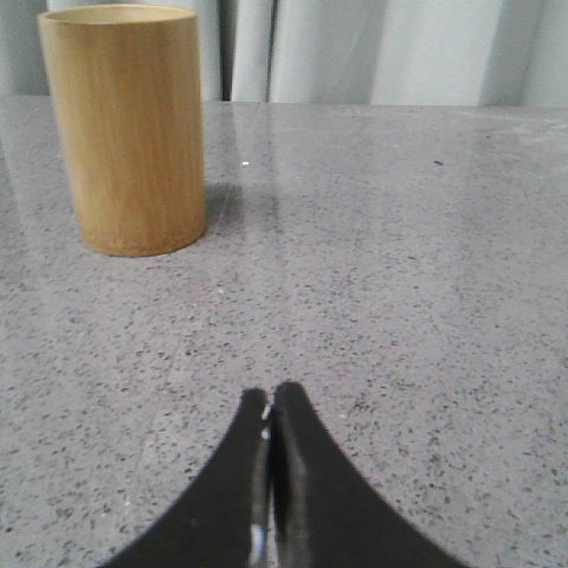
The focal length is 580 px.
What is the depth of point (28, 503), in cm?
19.8
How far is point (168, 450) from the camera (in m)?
0.22
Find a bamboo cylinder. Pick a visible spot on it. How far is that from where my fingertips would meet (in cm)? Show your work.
Where the fingertips would meet: pixel (285, 430), depth: about 11.7 cm
Bamboo cylinder: pixel (127, 129), depth: about 30.4 cm
Forward = object depth - fingertip depth = 30.4 - 11.7 = 18.7 cm
Right of the fingertips: about -7.8 cm
Down from the fingertips: about -10.5 cm
Total distance = sqrt(forward^2 + right^2 + down^2) = sqrt(18.7^2 + (-7.8)^2 + (-10.5)^2) = 22.8 cm
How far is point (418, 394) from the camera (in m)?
0.24
